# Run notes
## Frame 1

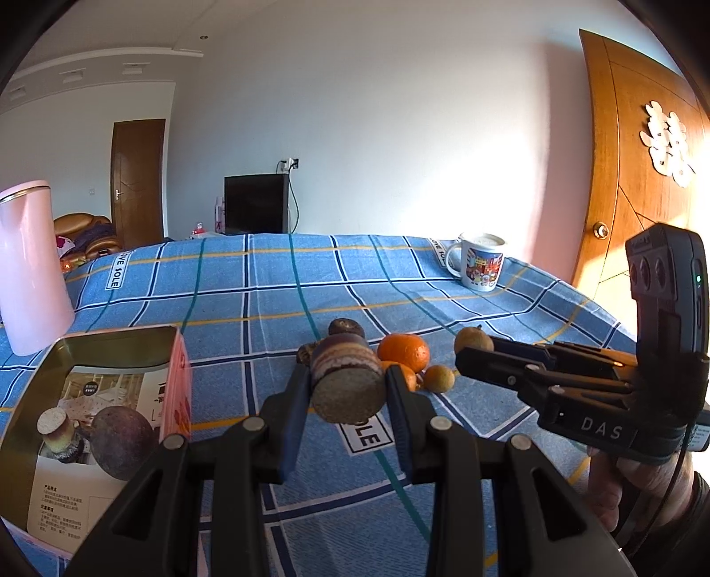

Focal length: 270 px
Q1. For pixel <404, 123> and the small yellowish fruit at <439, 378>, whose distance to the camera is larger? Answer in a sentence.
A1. Checking pixel <404, 123> against the small yellowish fruit at <439, 378>, the farther from the camera turns out to be pixel <404, 123>.

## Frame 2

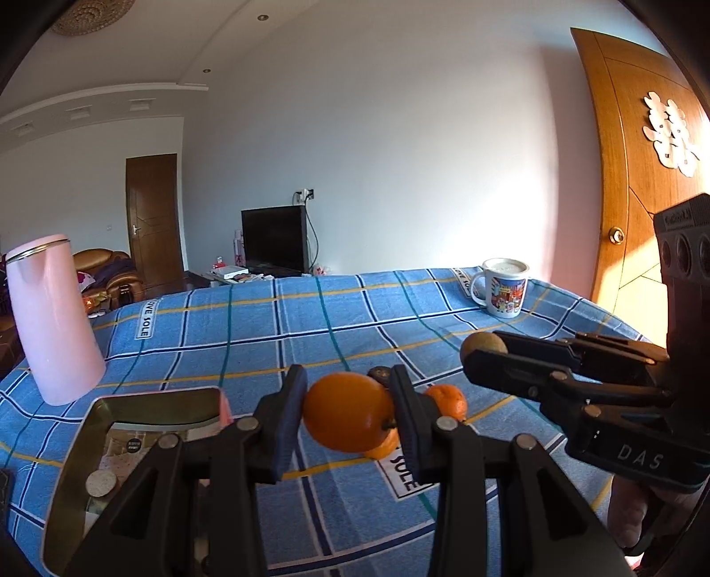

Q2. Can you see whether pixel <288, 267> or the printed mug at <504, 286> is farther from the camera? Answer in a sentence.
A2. Out of pixel <288, 267> and the printed mug at <504, 286>, the one further from the camera is pixel <288, 267>.

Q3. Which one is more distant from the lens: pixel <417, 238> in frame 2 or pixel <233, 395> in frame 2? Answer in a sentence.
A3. Of pixel <417, 238> in frame 2 and pixel <233, 395> in frame 2, the camera is farther from pixel <417, 238> in frame 2.

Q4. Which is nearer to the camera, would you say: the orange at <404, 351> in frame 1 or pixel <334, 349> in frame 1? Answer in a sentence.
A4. Out of the orange at <404, 351> in frame 1 and pixel <334, 349> in frame 1, closest to the camera is pixel <334, 349> in frame 1.

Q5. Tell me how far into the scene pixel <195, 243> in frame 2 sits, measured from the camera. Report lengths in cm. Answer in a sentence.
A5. Pixel <195, 243> in frame 2 is at a depth of 345.8 centimeters.

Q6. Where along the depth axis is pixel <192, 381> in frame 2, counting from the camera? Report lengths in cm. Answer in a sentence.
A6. The image puts pixel <192, 381> in frame 2 at a depth of 28.4 centimeters.

